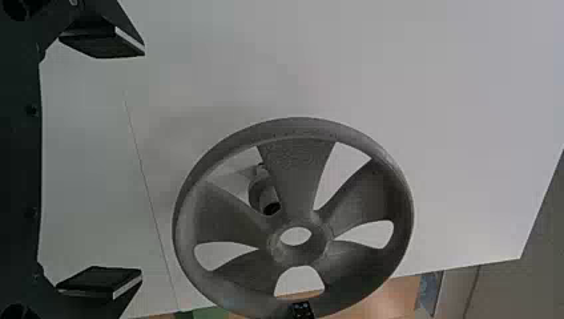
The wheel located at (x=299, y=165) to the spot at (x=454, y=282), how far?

About 87.1 inches

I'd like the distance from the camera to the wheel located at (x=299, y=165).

About 12.2 inches

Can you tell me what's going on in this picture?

A grey wheel-like part with broad spokes sits in front of a plain pale surface, with a short grey cylinder visible through one of its gaps and dark gripper fingers at the left edge.

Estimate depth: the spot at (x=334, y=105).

About 17.7 inches

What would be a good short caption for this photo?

Grey spoked wheel near a robot gripper

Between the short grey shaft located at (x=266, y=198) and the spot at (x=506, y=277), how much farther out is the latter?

About 56.5 inches

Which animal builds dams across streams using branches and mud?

Beavers build dams out of branches and mud.

